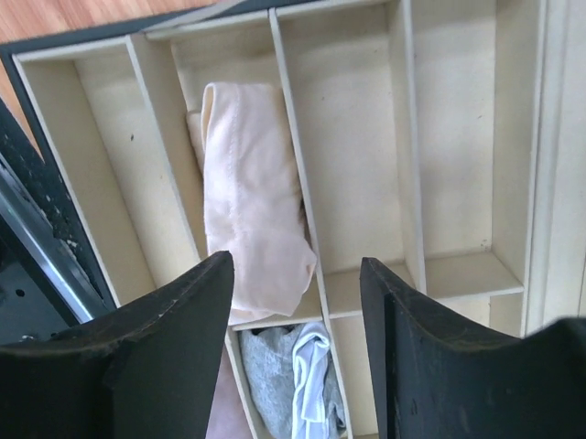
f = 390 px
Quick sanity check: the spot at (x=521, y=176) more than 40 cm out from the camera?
Nope
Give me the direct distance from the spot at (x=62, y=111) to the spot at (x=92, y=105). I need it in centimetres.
2.7 cm or so.
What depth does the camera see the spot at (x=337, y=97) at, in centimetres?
About 22.2 cm from the camera.
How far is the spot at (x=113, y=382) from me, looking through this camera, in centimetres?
6.5 cm from the camera.
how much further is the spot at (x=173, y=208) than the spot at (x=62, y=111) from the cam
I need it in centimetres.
The spot at (x=173, y=208) is 4.8 cm farther back.
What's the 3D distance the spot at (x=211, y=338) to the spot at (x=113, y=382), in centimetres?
They're about 5.8 cm apart.
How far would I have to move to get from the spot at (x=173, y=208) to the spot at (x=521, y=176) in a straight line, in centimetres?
It's about 20.4 cm.
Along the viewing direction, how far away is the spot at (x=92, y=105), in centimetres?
22.9 cm from the camera.
